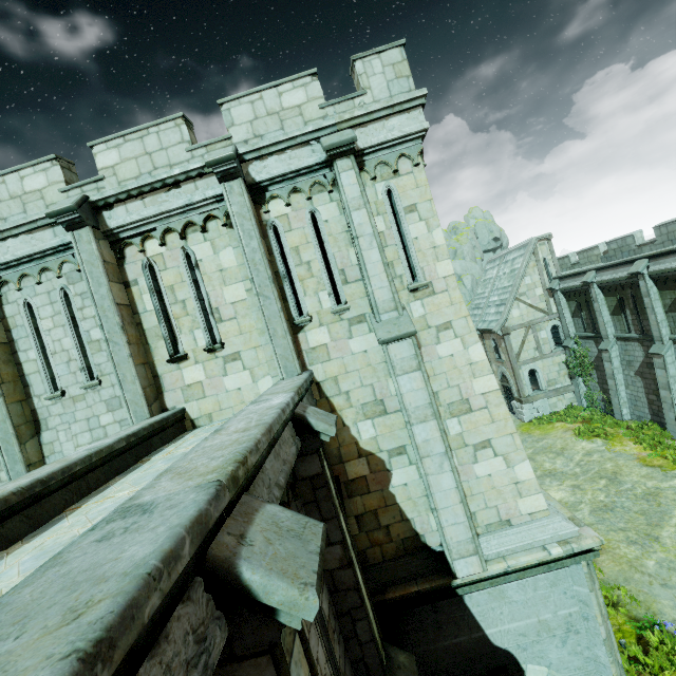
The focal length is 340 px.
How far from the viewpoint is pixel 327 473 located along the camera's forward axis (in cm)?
559

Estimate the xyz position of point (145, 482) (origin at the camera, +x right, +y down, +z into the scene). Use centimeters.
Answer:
(-275, 206, 482)

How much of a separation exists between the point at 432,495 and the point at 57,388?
375 inches

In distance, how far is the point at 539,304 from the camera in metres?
26.0

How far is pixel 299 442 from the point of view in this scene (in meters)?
5.18

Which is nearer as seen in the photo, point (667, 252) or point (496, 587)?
point (496, 587)

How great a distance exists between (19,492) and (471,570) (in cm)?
814

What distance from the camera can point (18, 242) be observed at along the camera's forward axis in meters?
8.08

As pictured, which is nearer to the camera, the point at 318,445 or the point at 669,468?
the point at 318,445

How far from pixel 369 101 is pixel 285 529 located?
28.7 feet

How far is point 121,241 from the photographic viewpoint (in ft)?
26.9

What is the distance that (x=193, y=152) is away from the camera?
26.0 ft

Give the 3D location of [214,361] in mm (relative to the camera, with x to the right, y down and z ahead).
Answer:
(-3021, 583, 8297)

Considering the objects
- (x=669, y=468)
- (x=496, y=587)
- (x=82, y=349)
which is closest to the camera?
(x=496, y=587)

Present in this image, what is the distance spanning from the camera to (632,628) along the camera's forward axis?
392 inches

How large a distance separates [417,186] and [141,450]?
8.24 m

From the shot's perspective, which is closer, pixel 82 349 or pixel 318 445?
pixel 318 445

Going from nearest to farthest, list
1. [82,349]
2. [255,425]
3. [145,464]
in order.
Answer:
[255,425]
[145,464]
[82,349]

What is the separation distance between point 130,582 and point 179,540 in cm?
31

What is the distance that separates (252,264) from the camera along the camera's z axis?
7.62 meters

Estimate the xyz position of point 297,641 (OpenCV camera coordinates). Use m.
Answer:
(-0.29, 2.18, 2.43)

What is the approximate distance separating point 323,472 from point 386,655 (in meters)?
3.52

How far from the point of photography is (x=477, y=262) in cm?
4741
